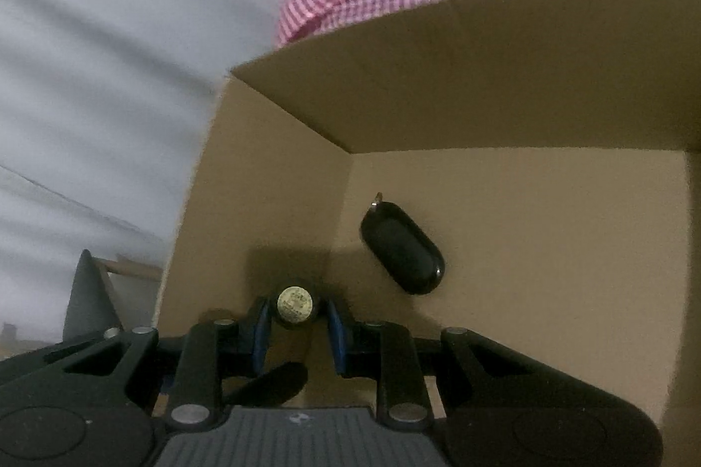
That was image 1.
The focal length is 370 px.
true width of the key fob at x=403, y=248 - 2.9 cm
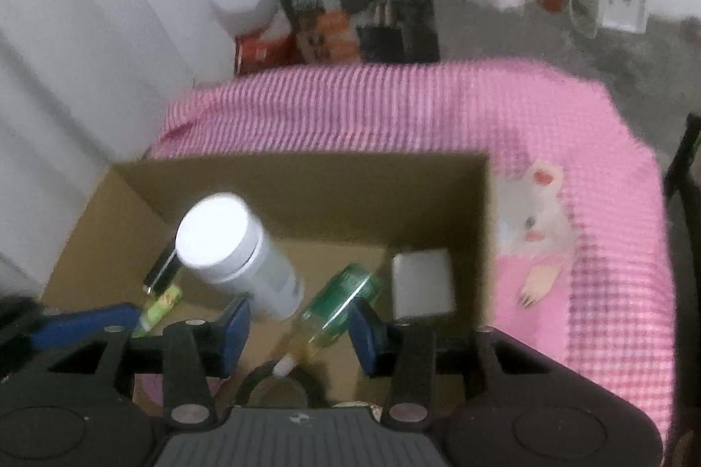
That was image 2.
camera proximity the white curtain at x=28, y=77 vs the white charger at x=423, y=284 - the white charger
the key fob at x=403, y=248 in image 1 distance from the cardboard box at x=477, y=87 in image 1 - 9.0 cm
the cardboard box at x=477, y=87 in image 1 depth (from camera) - 13.8 cm
